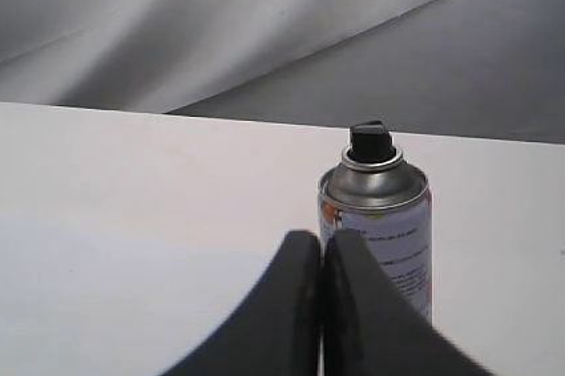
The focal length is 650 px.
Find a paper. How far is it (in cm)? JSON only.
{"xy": [45, 322], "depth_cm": 46.0}
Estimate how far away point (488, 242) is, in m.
0.521
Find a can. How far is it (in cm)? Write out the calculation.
Pixel: (374, 194)
Edge pixels: (319, 219), (431, 219)
Size in the image = 431 - 319 = 112 px
Physical size ≈ 5.7 cm
Depth = focal length * physical size / size in the image = 650 * 5.7 / 112 = 33.1 cm
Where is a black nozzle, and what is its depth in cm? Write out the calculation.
Pixel: (371, 142)
Edge pixels: (364, 122), (374, 162)
Size in the image = sqrt((374 - 364)^2 + (162 - 122)^2) = 41 px
Physical size ≈ 2.2 cm
Depth = focal length * physical size / size in the image = 650 * 2.2 / 41 = 34.9 cm
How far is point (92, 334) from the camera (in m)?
0.444
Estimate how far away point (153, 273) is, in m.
0.506
